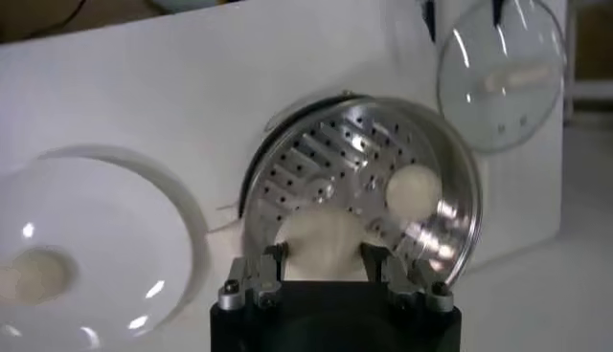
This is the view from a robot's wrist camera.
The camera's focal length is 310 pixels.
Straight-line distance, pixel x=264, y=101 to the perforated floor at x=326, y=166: 18 cm.
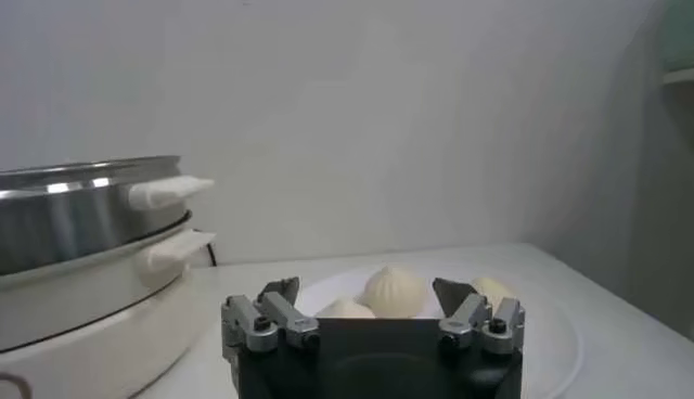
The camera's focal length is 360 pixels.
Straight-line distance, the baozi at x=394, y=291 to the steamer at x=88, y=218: 31 cm.
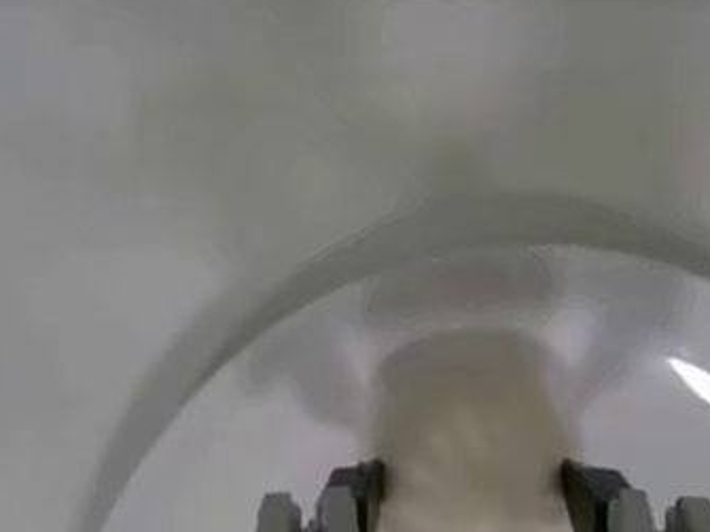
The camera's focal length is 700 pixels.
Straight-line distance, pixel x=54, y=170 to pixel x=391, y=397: 15 cm.
